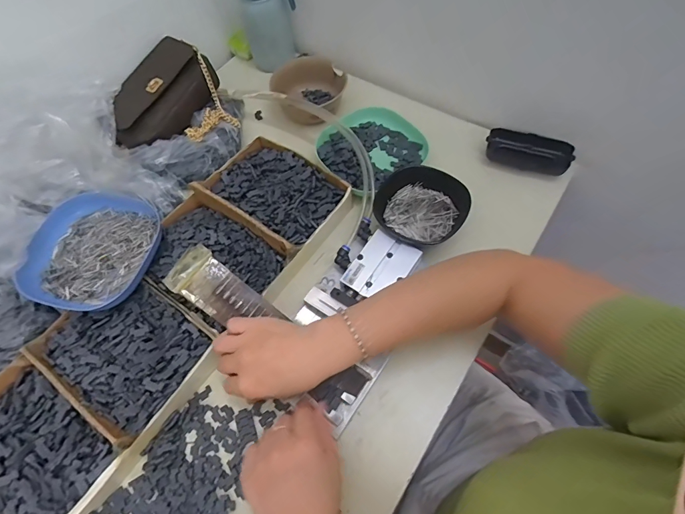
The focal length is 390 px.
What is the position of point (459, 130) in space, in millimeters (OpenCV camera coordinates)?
(171, -184, 563)

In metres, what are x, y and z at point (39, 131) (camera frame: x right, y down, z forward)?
(-0.354, -0.147, 0.451)

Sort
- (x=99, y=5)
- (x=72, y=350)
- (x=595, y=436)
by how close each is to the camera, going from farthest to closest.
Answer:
1. (x=99, y=5)
2. (x=72, y=350)
3. (x=595, y=436)

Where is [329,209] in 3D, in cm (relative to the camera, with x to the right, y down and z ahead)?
(-1.6, -5.9, 48.4)

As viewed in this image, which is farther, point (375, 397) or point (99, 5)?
point (99, 5)

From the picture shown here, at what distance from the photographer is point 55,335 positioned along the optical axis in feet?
1.365

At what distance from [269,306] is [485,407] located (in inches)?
13.41

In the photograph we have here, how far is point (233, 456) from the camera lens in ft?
1.270

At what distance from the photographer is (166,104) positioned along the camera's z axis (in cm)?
53.6

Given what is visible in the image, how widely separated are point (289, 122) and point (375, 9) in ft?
0.668

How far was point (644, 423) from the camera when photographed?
0.249m

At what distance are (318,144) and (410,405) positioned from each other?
1.198 ft

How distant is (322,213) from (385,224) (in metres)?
0.080

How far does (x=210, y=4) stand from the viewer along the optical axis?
0.666 meters

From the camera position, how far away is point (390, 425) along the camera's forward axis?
0.400 meters

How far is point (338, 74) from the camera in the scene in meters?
0.588

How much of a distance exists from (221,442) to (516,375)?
1.582 ft

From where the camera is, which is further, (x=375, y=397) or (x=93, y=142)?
(x=93, y=142)

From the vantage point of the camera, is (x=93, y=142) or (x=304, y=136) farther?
(x=304, y=136)

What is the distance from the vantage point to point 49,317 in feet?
1.412

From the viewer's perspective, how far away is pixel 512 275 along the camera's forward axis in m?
0.350

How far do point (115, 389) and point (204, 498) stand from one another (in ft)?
0.449

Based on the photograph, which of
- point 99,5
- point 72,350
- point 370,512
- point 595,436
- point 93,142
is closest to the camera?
point 595,436
